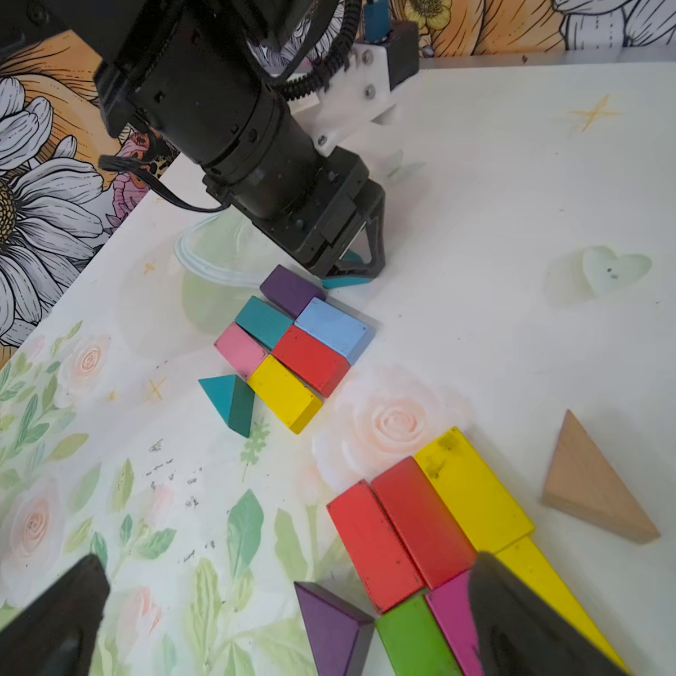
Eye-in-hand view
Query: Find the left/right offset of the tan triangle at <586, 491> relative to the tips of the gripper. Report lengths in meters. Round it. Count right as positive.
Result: +0.13
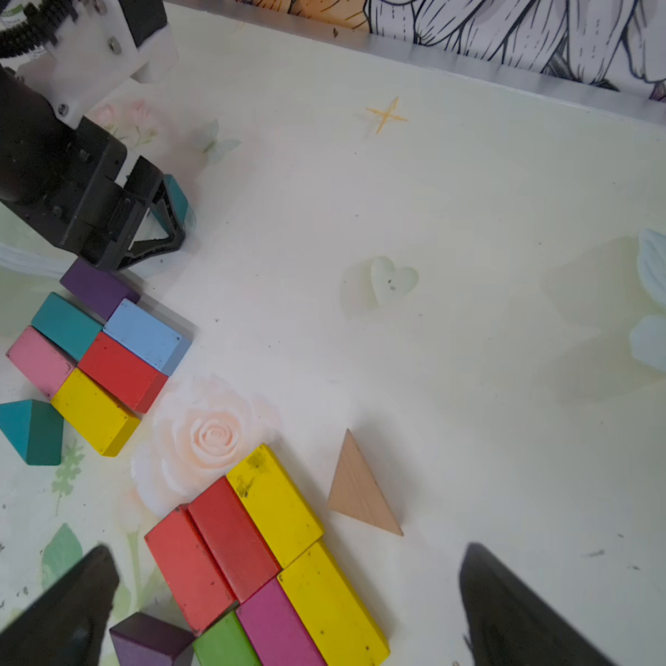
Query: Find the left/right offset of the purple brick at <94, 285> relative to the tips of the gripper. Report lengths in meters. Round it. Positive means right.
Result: -0.15
